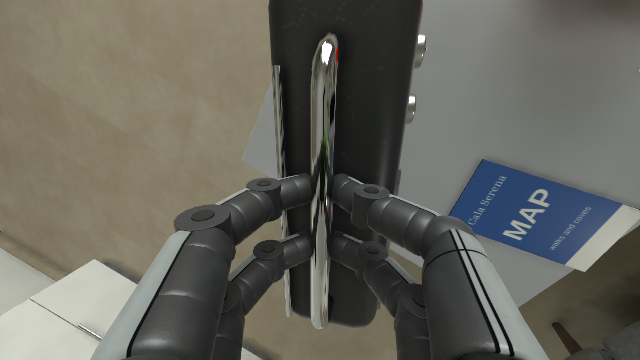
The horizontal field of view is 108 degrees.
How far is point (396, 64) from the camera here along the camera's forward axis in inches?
4.72

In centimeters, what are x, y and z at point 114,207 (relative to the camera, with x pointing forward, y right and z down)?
(120.0, -106.2, 14.2)

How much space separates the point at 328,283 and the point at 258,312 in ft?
4.358

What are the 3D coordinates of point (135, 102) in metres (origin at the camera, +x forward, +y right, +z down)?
(0.943, -0.750, -0.315)

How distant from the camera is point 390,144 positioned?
0.136 m

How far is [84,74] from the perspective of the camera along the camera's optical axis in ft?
3.113

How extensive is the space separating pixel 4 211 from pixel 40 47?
119.9 centimetres

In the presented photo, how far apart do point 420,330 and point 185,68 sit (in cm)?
103.3

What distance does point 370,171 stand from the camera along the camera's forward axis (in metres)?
0.141

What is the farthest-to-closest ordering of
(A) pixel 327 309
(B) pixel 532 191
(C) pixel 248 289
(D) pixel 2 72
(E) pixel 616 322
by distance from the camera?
1. (D) pixel 2 72
2. (E) pixel 616 322
3. (B) pixel 532 191
4. (A) pixel 327 309
5. (C) pixel 248 289

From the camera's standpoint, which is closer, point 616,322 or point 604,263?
point 604,263

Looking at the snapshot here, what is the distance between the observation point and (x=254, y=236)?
3.480ft

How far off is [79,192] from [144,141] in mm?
594

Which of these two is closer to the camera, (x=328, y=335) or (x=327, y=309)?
(x=327, y=309)

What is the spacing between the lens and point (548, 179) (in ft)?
1.031

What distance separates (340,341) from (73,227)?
163.1 cm

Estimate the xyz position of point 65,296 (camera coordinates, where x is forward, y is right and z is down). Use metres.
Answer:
(1.131, -1.240, 0.568)

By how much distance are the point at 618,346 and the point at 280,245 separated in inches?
44.81

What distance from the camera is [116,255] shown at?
52.96 inches

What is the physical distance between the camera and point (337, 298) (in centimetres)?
18.4

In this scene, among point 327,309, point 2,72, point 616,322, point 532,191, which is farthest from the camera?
point 2,72

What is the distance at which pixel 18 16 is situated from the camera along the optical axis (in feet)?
3.017

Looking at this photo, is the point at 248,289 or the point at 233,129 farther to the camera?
the point at 233,129
